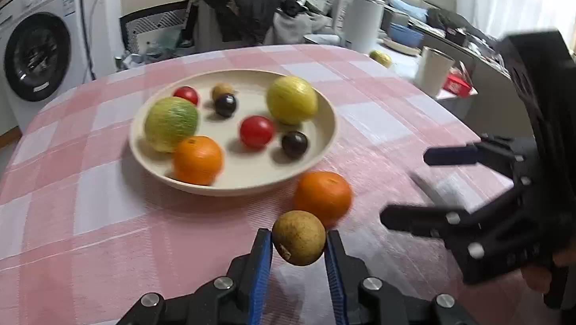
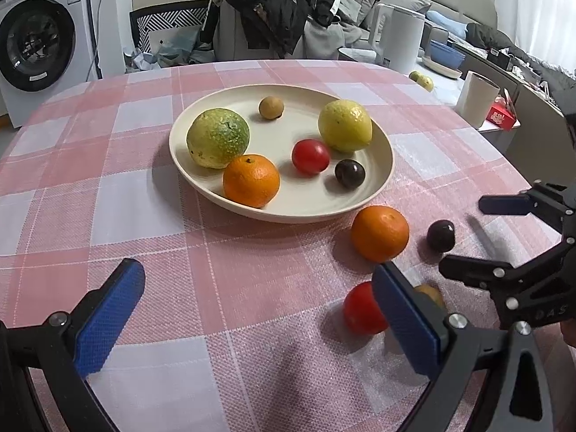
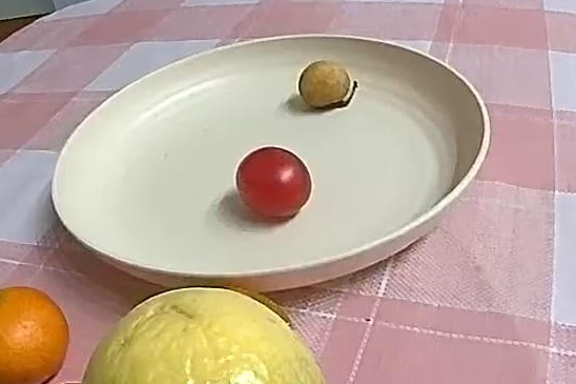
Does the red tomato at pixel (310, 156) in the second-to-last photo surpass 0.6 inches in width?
yes
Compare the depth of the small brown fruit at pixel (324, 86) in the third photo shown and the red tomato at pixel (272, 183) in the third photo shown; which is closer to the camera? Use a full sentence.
Between the small brown fruit at pixel (324, 86) in the third photo shown and the red tomato at pixel (272, 183) in the third photo shown, the one that comes first in depth is the red tomato.
